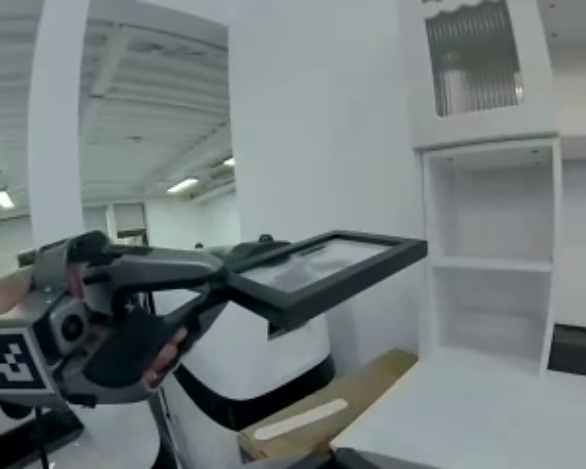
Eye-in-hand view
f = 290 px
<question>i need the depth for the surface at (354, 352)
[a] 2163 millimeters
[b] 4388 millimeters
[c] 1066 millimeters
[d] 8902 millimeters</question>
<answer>c</answer>
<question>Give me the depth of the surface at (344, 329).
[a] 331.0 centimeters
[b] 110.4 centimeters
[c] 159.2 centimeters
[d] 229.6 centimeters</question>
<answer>b</answer>
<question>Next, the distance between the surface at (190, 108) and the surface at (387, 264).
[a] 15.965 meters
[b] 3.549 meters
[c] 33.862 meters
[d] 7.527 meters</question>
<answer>b</answer>
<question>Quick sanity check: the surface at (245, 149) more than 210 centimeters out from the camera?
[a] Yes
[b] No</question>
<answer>b</answer>
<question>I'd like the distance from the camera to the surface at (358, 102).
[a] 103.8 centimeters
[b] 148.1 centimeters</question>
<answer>a</answer>
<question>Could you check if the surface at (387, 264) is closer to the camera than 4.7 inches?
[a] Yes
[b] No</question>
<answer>b</answer>
